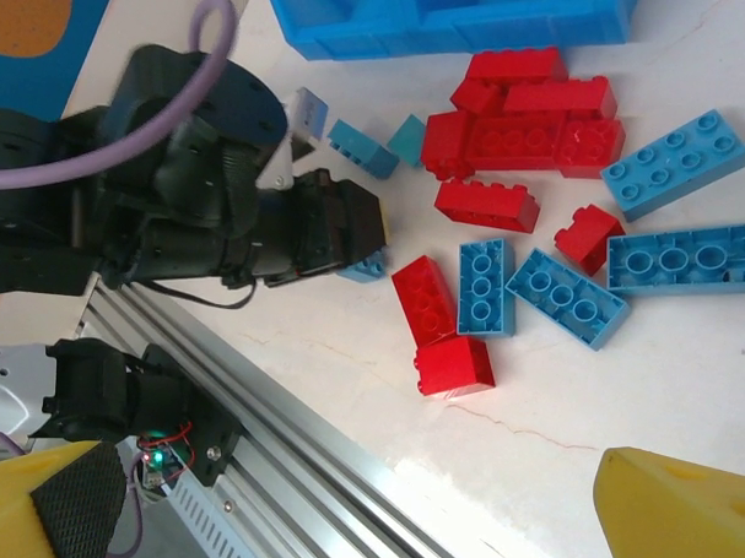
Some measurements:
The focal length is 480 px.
(1) Is the light-blue brick located at x=702, y=152 closer to the image's right edge than to its left edge?
Solution: yes
(2) Splitting the photo down the middle, which half would be wrong to throw away if the light-blue brick located at x=702, y=152 is needed, left or right?
Solution: right
